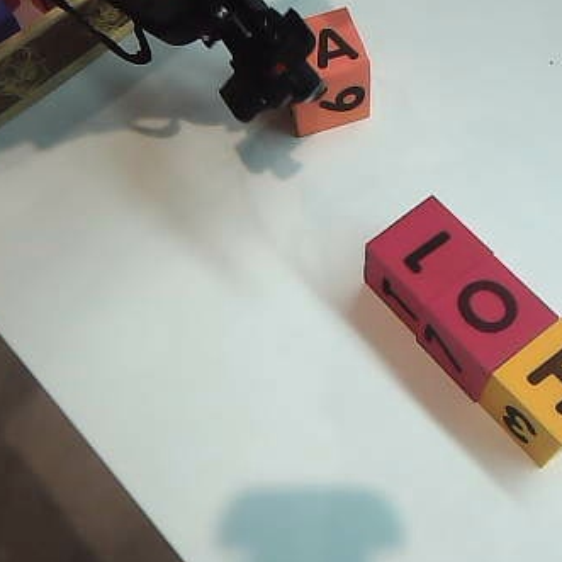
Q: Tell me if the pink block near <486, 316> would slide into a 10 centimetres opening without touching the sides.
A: Yes.
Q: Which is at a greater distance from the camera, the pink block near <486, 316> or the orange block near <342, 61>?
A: The orange block.
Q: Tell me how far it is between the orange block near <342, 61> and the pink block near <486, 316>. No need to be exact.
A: 20 centimetres.
